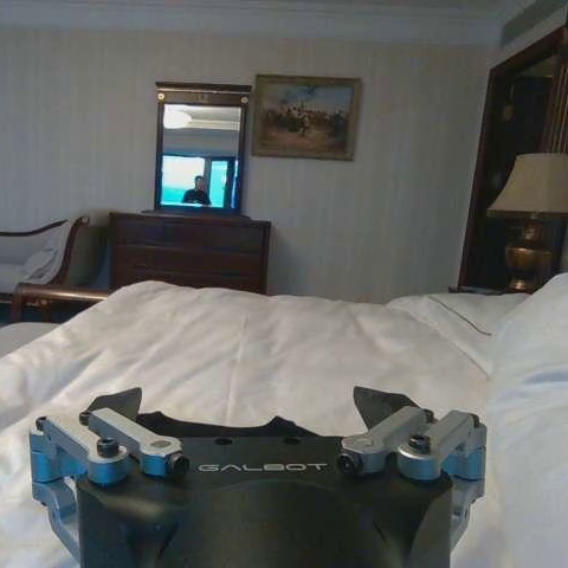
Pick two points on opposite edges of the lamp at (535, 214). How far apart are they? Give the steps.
True size ≈ 54.9 cm
Opposite edges: (519, 155), (549, 261)
Size in the image = √((549 - 519)² + (261 - 155)²) = 110 px
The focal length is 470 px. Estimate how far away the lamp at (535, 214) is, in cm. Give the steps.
Depth = focal length · true size / size in the image = 470 · 54.9 / 110 = 234.6 cm
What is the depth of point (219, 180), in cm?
359.2
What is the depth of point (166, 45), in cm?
347.1
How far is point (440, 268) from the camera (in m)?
3.614
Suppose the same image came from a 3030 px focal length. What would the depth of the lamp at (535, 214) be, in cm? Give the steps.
Depth = focal length · true size / size in the image = 3030 · 54.9 / 110 = 1512.2 cm
